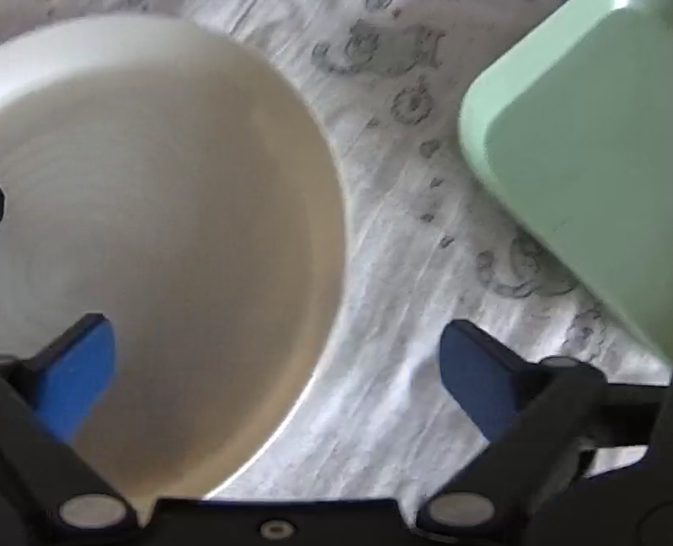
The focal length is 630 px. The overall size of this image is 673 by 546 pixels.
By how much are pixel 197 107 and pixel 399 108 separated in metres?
0.072

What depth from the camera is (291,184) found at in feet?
0.619

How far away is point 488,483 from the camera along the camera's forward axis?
6.7cm

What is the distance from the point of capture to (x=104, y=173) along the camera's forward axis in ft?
0.668

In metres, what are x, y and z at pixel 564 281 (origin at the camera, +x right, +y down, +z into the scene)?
(0.075, 0.004, 0.196)

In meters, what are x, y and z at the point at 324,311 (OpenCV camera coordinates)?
(-0.003, 0.011, 0.171)

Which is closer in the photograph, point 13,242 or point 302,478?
point 302,478

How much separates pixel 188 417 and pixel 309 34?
15.0 cm

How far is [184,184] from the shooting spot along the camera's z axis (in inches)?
7.83

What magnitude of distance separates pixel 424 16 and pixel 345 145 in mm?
69

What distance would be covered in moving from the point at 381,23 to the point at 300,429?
0.155 m

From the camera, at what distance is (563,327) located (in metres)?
0.191

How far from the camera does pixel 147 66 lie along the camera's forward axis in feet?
0.691

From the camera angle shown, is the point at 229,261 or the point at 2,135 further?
the point at 2,135

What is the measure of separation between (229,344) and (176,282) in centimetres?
2.8

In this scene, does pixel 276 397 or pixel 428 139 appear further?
pixel 428 139

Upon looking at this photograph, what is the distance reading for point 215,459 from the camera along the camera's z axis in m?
0.160

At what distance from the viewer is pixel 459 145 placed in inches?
8.26

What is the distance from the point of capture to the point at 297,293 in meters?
0.176

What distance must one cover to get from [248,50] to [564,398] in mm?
164

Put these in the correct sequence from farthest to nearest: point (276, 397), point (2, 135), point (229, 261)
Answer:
point (2, 135)
point (229, 261)
point (276, 397)

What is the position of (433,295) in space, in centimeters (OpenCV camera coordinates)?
(3.0, 0.7, 19.5)

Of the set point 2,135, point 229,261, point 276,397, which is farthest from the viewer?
point 2,135
